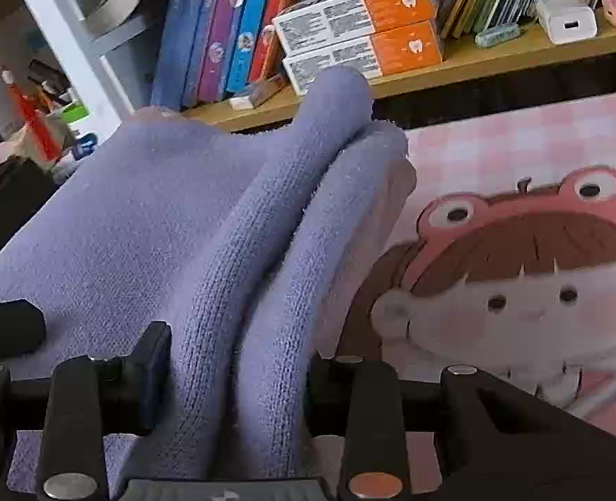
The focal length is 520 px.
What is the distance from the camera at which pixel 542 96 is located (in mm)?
418

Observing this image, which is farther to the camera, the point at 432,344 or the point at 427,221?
the point at 427,221

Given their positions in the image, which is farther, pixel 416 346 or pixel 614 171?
pixel 614 171

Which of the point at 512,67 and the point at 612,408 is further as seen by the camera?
the point at 512,67

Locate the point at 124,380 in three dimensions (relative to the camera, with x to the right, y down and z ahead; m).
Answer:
(-0.033, 0.025, 0.090)

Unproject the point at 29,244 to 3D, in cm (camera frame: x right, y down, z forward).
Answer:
(-10.7, -0.1, 18.0)

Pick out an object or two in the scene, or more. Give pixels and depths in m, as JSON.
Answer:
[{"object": "frog hat", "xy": [535, 204], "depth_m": 0.296}]

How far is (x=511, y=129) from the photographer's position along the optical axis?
0.37m

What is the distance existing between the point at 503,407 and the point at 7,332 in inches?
5.79

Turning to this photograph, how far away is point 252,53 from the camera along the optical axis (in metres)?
0.53

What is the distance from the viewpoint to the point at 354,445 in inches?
2.78

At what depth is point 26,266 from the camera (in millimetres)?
173

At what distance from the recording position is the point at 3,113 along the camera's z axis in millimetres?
818

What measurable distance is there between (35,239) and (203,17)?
0.42m

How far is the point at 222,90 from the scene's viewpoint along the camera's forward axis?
57.2 centimetres

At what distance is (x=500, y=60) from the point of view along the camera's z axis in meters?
0.39

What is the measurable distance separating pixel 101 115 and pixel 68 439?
1.770 feet

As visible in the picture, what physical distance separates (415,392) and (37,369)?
117 millimetres
